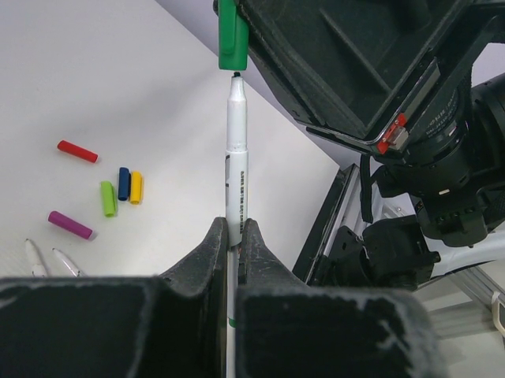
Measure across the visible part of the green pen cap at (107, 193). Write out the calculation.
True size ≈ 4.3 cm
Endpoints: (106, 181), (110, 217)
Apparent size = sqrt((110 - 106)^2 + (217 - 181)^2) = 36 px
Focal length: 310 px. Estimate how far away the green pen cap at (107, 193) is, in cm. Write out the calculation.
Depth = focal length * true size / apparent size = 310 * 4.3 / 36 = 37.0 cm
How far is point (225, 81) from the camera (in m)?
0.597
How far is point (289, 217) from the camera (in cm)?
49.4
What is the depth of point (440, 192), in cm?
22.7
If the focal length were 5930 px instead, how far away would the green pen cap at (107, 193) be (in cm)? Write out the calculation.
Depth = focal length * true size / apparent size = 5930 * 4.3 / 36 = 708.3 cm
